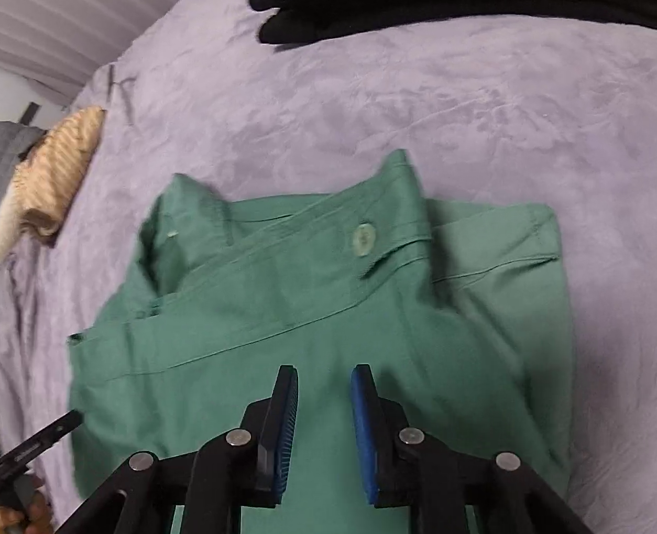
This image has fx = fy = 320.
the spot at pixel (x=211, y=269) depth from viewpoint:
8.1 inches
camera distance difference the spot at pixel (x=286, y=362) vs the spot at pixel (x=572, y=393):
2.4 inches
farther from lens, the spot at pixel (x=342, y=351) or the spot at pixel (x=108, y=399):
The spot at pixel (x=108, y=399)
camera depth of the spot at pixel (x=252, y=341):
7.0 inches
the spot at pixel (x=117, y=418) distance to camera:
9.0 inches
